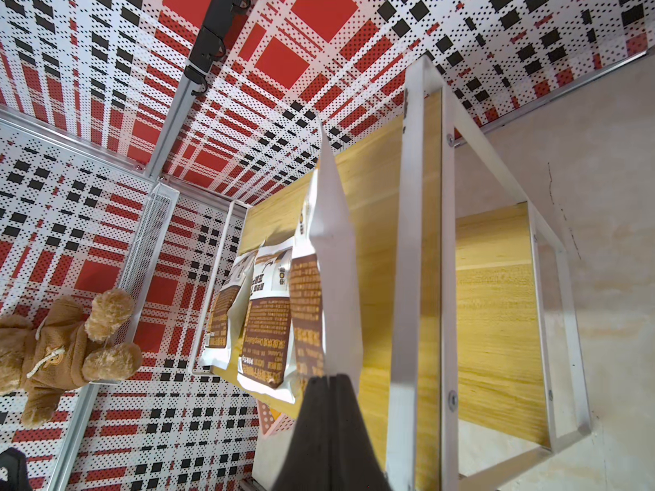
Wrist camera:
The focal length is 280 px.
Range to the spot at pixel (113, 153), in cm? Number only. 72
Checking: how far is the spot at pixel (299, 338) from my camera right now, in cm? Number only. 11
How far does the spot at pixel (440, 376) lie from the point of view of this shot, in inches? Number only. 5
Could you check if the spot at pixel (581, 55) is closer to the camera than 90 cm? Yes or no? yes
